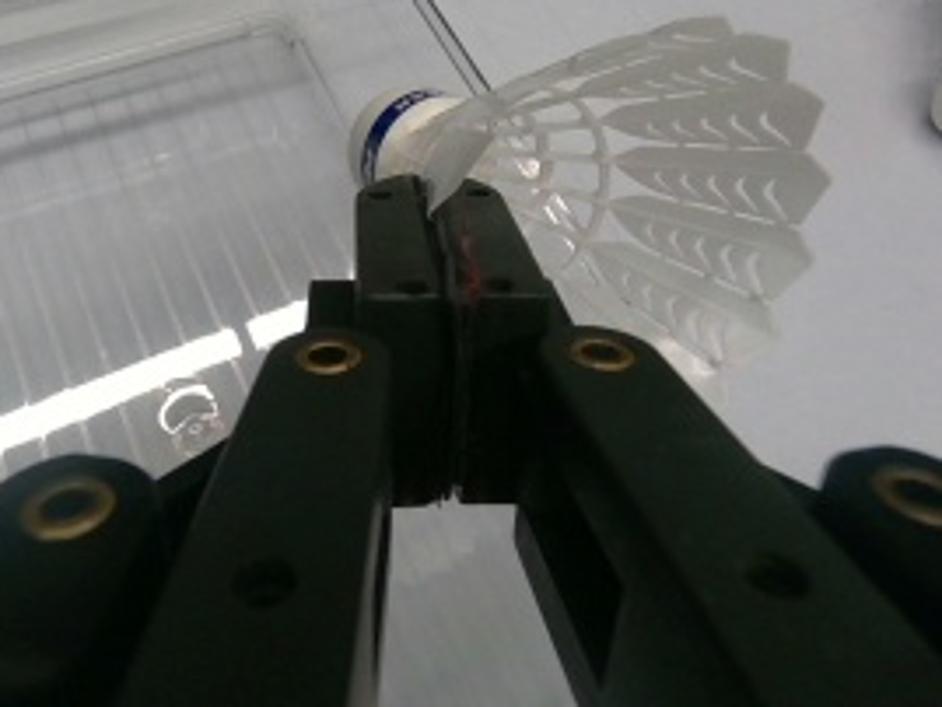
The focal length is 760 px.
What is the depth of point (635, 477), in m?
0.062
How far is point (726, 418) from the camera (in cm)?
21.5
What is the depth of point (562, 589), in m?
0.075
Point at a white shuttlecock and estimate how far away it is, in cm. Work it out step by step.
Location: (677, 225)
Opposite edges: (419, 91), (797, 220)
Size in pixels = √((797 − 419)² + (220 − 91)²) = 399 px
Actual size ≈ 7.4 cm
Depth = focal length × actual size / size in pixels = 760 × 7.4 / 399 = 14.1 cm
